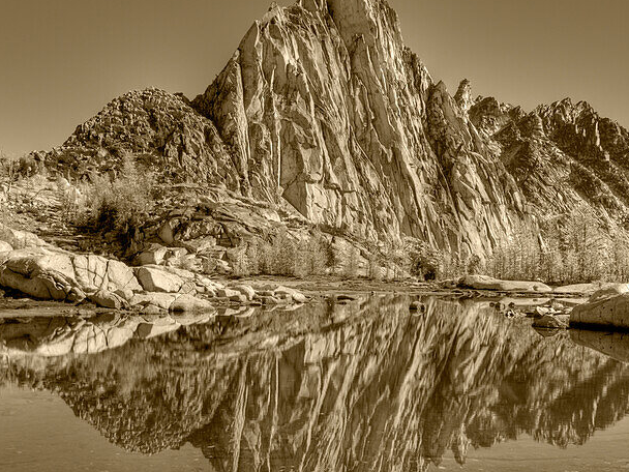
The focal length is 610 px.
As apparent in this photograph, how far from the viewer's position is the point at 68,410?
12.3m

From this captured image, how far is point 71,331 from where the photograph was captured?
27.9 meters

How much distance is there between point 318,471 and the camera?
8.13 m

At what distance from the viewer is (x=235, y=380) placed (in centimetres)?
1545

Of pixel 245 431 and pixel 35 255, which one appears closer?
pixel 245 431

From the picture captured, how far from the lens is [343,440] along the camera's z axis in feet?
31.6

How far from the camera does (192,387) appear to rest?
14489 millimetres

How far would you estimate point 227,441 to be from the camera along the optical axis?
9720 millimetres

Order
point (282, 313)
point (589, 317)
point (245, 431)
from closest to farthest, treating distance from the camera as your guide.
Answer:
1. point (245, 431)
2. point (589, 317)
3. point (282, 313)

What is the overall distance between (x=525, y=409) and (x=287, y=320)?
83.6ft

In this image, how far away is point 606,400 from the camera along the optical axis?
12.8m

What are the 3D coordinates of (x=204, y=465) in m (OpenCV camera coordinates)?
(-1.55, 3.26, 8.55)

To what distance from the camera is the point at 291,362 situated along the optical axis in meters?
18.7

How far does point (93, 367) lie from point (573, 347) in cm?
1710

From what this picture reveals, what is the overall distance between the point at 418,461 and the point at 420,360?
11218mm

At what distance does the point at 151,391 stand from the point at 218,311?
3061 cm

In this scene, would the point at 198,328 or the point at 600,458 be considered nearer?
the point at 600,458

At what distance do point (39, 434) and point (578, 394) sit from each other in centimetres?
1104

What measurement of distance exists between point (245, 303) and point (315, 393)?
39749 mm

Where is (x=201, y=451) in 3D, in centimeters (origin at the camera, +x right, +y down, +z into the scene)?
(-170, 328, 916)

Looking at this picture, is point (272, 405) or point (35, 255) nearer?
point (272, 405)

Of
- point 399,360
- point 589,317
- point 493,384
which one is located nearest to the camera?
point 493,384

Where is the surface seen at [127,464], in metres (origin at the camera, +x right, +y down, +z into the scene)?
(-2.66, 3.28, 8.73)
